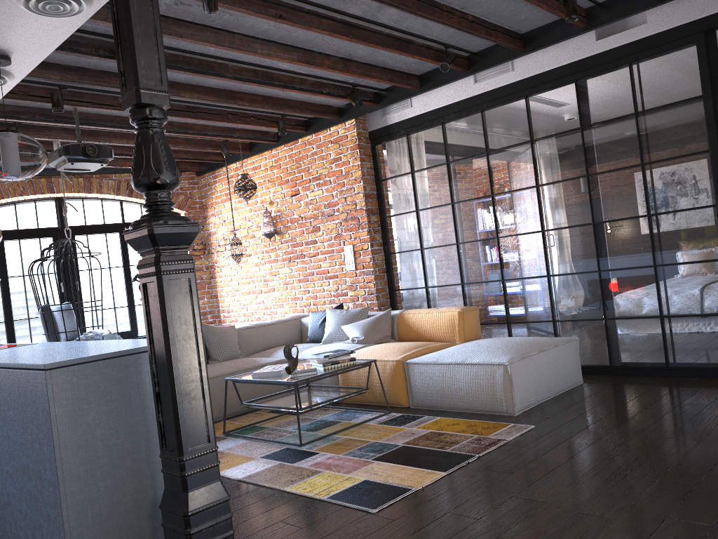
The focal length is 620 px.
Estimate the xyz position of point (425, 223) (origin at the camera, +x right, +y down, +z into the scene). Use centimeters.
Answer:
(64, -48, 597)

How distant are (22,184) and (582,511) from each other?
7093 mm

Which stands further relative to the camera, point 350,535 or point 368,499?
point 368,499

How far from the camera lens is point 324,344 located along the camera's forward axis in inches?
229

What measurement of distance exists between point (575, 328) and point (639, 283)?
0.63m

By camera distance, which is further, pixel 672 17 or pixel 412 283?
pixel 412 283

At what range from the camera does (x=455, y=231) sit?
5.73m

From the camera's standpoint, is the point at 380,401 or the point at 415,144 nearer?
the point at 380,401

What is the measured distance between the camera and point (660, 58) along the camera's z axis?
174 inches

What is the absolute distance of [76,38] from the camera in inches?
154

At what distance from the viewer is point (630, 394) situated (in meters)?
4.15

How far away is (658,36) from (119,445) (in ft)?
14.2

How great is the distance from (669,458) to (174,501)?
2.19 metres

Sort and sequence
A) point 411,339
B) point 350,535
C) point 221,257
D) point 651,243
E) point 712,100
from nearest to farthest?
point 350,535 < point 712,100 < point 651,243 < point 411,339 < point 221,257

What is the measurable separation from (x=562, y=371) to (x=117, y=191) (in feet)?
19.1

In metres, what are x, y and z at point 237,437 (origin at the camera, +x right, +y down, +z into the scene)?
(-0.83, 1.12, 4.26)

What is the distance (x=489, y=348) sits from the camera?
4358mm

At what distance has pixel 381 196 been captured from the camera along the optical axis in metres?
6.33

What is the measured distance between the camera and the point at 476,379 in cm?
412

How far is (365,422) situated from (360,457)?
0.73 meters

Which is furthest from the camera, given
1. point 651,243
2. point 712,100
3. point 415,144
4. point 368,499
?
point 415,144

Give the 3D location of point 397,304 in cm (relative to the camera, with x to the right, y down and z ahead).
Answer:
(39, 31, 631)

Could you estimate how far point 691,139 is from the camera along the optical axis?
14.2 feet
